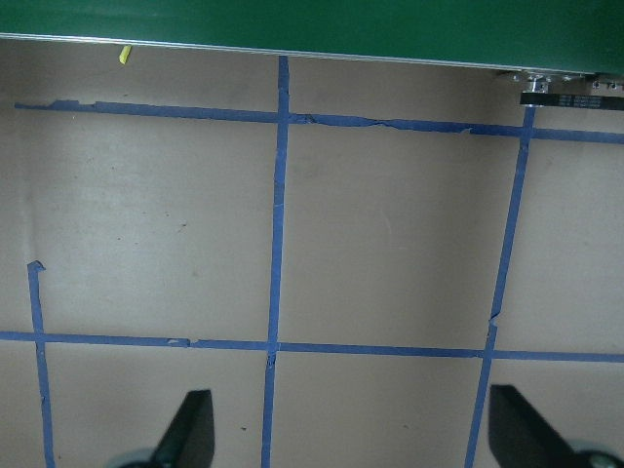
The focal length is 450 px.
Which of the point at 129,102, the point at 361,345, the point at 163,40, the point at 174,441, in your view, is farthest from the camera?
the point at 361,345

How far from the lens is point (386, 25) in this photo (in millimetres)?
349

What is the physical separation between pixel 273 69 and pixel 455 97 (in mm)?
175

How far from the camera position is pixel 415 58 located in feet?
1.157

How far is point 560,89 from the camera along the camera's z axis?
39.1cm

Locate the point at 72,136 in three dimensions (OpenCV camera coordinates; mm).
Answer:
(-230, -92, 426)

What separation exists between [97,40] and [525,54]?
33.1cm

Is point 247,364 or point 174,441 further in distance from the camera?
point 247,364

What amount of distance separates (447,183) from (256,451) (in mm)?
367

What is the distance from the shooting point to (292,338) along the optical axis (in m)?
0.486

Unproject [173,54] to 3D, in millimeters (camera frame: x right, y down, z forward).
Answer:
(-131, -164, 412)

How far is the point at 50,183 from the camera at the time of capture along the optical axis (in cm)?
43.7

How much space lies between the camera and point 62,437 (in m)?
0.505

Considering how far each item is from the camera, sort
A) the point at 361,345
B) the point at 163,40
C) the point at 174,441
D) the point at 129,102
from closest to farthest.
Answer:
the point at 174,441 < the point at 163,40 < the point at 129,102 < the point at 361,345

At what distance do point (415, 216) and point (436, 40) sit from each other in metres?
0.171

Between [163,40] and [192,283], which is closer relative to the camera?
[163,40]

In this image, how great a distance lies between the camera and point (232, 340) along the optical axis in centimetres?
48.3

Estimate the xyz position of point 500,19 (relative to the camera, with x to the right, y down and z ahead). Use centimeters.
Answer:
(14.3, -16.7, 34.9)

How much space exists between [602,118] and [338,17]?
0.284 meters

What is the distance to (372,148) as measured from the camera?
1.442 ft

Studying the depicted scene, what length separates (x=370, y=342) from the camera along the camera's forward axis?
1.607ft

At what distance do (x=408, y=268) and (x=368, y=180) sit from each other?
0.335 ft

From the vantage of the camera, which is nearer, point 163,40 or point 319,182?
point 163,40
